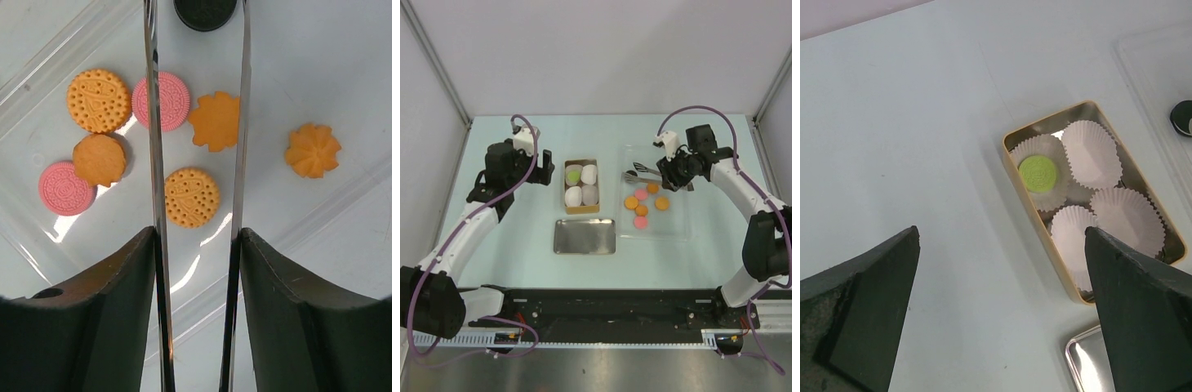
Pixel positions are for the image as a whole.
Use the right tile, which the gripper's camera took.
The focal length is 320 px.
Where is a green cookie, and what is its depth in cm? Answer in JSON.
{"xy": [1038, 172], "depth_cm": 36.3}
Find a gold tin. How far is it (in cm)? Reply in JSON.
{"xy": [1014, 155], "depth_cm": 35.8}
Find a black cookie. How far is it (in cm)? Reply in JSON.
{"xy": [1188, 117], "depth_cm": 38.5}
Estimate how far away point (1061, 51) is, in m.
0.43
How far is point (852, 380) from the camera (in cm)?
8.5
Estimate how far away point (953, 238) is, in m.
0.36
